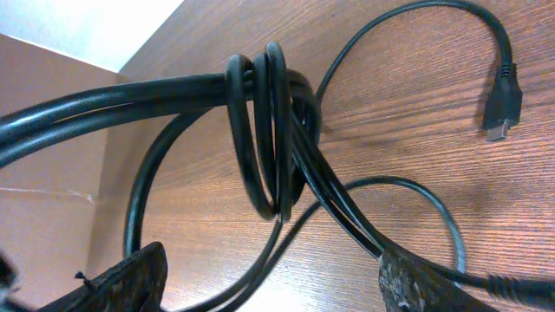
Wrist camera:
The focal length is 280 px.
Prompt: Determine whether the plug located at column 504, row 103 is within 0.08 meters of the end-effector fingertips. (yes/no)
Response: no

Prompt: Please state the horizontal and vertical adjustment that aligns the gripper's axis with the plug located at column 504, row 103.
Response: 0.148 meters to the right / 0.027 meters up

